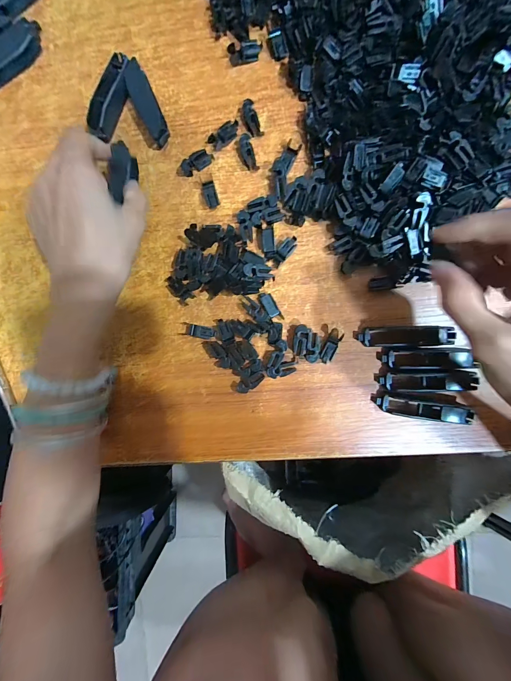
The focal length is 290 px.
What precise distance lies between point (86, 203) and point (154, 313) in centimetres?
10.4

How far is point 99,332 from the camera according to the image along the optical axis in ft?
0.678

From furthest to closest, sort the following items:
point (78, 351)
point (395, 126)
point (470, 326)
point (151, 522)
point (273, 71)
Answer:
point (151, 522), point (273, 71), point (395, 126), point (78, 351), point (470, 326)

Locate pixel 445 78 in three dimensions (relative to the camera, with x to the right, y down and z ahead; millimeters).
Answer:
(144, -199, 221)

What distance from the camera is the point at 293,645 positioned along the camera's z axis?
0.651 feet

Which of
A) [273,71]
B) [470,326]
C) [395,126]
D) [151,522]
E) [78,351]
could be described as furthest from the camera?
[151,522]

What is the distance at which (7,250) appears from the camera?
11.24 inches

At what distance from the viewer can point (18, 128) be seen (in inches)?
10.98

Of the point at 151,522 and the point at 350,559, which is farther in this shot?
the point at 151,522

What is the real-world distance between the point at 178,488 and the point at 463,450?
847mm

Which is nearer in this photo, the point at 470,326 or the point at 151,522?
the point at 470,326

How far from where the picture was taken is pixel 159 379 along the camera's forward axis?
10.80 inches

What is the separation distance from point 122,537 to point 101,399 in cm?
52.6

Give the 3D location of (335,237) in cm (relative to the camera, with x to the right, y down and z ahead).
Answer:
(7.0, -9.0, 25.5)

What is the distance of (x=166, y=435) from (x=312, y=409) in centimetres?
13.8

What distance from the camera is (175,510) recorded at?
2.921ft

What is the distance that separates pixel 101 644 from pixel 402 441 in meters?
0.261

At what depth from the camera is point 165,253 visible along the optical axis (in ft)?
0.887

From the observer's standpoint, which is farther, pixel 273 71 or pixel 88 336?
pixel 273 71

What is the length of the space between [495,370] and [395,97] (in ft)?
0.677

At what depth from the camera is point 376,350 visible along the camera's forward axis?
257 millimetres

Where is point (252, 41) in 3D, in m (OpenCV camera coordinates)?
(-0.003, -0.261, 0.255)

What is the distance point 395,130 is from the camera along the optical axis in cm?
22.4
